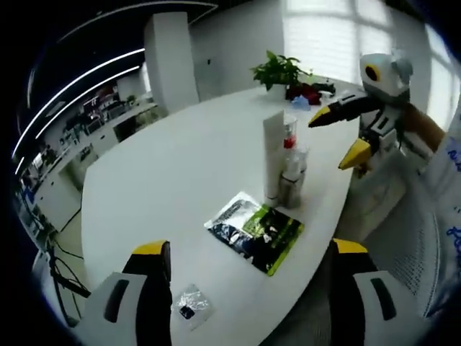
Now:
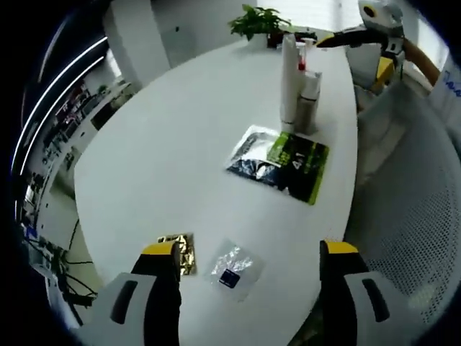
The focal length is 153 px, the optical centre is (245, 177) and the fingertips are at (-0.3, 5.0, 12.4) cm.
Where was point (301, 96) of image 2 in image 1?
[282, 176]
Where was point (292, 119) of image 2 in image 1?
[273, 195]
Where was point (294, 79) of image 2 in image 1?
[276, 160]
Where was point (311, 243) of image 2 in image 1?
[260, 307]
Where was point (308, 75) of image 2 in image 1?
[291, 156]
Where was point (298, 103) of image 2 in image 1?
[280, 181]
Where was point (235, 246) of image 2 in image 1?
[198, 290]
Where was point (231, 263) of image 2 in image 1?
[192, 301]
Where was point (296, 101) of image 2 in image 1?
[278, 179]
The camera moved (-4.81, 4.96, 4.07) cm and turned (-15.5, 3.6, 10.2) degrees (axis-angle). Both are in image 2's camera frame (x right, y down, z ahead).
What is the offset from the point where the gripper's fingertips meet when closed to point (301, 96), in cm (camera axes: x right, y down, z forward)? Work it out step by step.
Same point in image 1: (282, 176)
Lens distortion: too large to triangulate
Depth ≈ 20.5 cm
Right of the camera ≈ 8.9 cm
Down from the camera ≈ -12.7 cm
Offset = (right, down, depth) - fingertips = (8.9, -12.7, 20.5) - (-0.3, 5.0, 12.4) = (9.2, -17.7, 8.1) cm
Would closing now pinch that exact spot? no
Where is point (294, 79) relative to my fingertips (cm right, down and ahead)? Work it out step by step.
Same point in image 1: (276, 160)
Lens distortion: too large to triangulate
Depth ≈ 17.8 cm
Right of the camera ≈ 7.1 cm
Down from the camera ≈ -14.1 cm
Offset = (right, down, depth) - fingertips = (7.1, -14.1, 17.8) - (-0.3, 5.0, 12.4) = (7.4, -19.1, 5.4) cm
Would closing now pinch that exact spot? no
